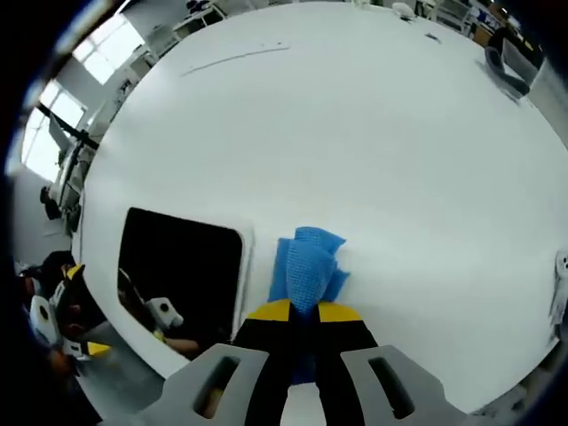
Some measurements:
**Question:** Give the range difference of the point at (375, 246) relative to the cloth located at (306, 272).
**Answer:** 2 inches.

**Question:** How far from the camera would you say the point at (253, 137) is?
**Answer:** 8 inches.

